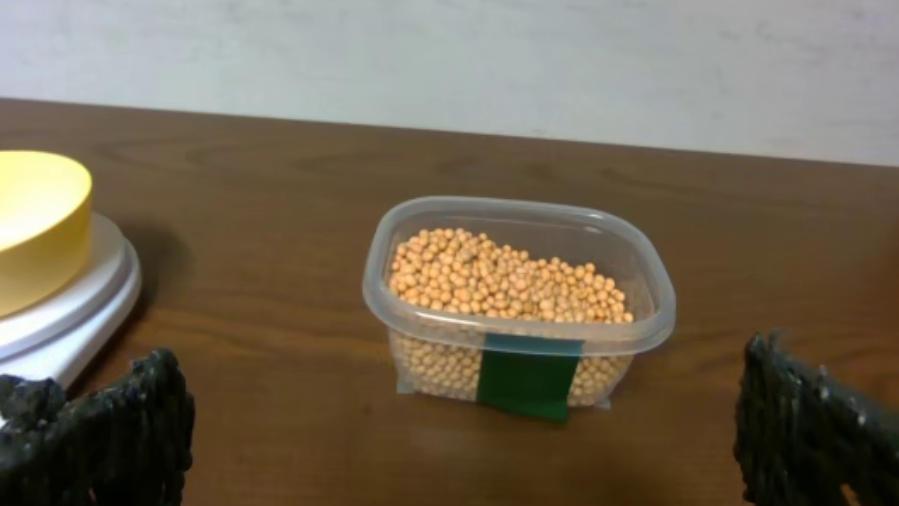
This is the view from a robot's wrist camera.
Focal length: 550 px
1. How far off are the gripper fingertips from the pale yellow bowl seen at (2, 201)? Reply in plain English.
From the fingertips, the distance to the pale yellow bowl seen at (2, 201) comes to 36.0 centimetres.
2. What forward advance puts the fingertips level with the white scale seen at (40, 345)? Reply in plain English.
The axial distance from the jaws to the white scale seen at (40, 345) is 15.1 centimetres.
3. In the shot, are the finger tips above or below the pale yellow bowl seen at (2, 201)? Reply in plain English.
The finger tips appear below the pale yellow bowl seen at (2, 201) in the shot.
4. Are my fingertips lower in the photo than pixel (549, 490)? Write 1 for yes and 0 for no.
0.
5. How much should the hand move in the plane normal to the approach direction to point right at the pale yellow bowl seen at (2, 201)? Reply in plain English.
The alignment correction needed for the pale yellow bowl seen at (2, 201) in the gripper's frame is 27.3 centimetres left and 6.2 centimetres down.
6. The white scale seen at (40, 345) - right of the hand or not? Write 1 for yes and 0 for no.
0
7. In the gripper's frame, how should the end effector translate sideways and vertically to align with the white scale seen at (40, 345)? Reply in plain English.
The sideways and vertical offset from the gripper's axis to the white scale seen at (40, 345) is 21.1 centimetres left and 10.8 centimetres down.
